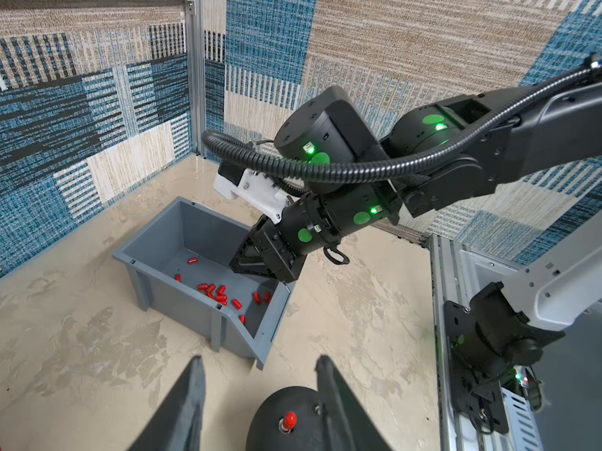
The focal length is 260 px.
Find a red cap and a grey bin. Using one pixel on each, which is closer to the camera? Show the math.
Red cap: pixel (288, 422), depth ≈ 24.2 cm
Grey bin: pixel (189, 232), depth ≈ 50.3 cm
Compare the depths: 24.2 < 50.3
Closer to the camera: red cap
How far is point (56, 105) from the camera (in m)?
0.453
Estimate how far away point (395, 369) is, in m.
0.412
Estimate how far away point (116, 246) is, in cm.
51.8
